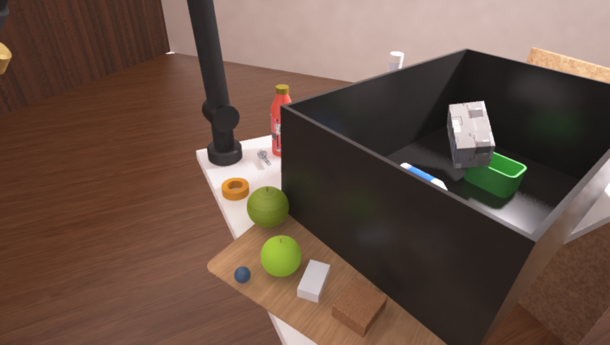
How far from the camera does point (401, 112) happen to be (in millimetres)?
833

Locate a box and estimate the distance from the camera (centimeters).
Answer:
(470, 135), 72.8 centimeters

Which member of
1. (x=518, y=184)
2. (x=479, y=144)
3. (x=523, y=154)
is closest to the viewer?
(x=479, y=144)

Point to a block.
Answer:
(313,281)

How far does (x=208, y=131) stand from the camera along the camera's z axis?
9.358 feet

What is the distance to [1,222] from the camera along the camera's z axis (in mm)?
1929

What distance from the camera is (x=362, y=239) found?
0.55 metres

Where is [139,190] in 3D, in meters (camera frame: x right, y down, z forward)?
(-1.013, 0.112, 2.191)

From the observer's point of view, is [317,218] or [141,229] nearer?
[317,218]

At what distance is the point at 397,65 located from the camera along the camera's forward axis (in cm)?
81.8

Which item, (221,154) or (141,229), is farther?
(141,229)

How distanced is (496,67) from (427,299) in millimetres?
651

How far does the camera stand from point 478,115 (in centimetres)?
75.0

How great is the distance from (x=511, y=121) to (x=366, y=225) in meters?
0.59

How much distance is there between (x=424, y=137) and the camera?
96.7 cm

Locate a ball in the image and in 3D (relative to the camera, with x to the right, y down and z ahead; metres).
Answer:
[242, 274], at (-0.095, 0.156, 0.544)

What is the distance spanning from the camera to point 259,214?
624mm

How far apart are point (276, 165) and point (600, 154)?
0.71m

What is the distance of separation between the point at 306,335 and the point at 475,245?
0.25 metres

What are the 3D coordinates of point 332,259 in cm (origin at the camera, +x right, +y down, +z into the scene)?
(4.7, 14.7, 60.5)
